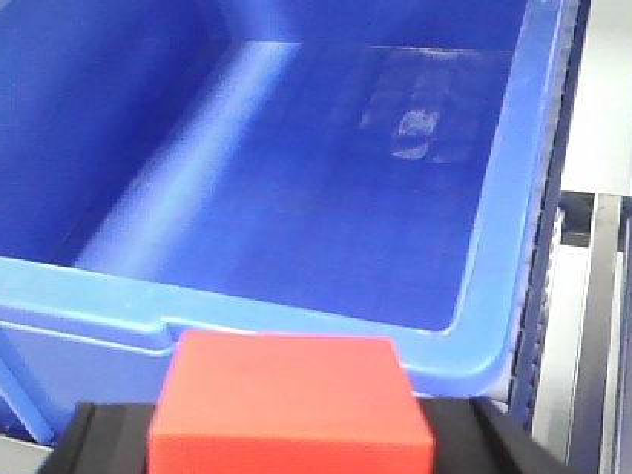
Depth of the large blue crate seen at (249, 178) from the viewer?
I'd estimate 23.4 in.
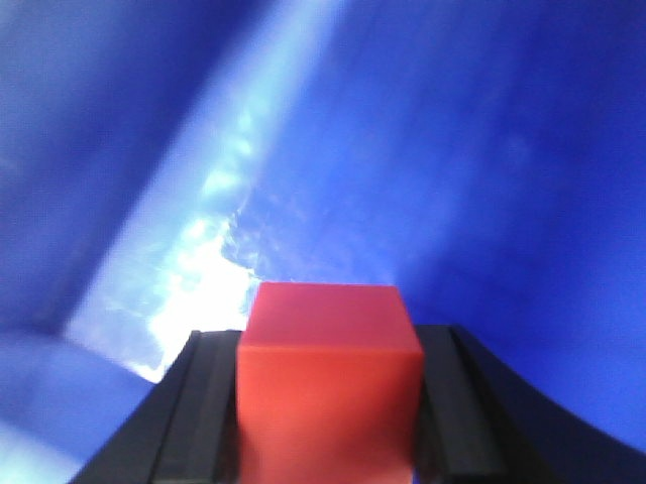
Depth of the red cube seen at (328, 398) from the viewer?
I'd estimate 3.6 in.
